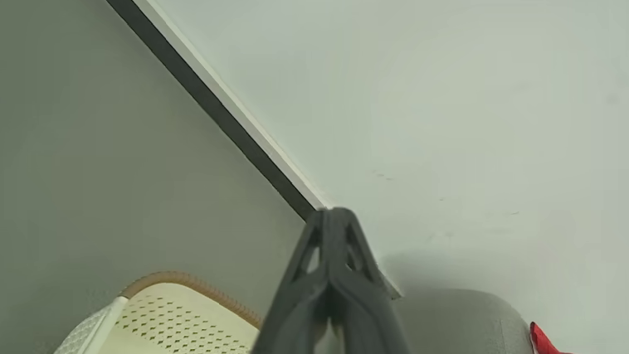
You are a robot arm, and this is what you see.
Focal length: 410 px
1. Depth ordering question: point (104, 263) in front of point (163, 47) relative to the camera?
Yep.
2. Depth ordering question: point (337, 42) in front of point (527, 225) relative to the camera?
Yep.
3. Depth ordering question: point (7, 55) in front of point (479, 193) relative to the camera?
Yep.
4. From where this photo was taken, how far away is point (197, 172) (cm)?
In camera coordinates, point (197, 172) has a depth of 68.2 cm.
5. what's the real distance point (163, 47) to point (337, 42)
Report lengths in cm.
The distance separating point (163, 47) and point (337, 42) is roughly 28.3 cm.
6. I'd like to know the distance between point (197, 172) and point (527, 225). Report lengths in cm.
The segment joining point (197, 172) and point (527, 225) has a length of 61.6 cm.
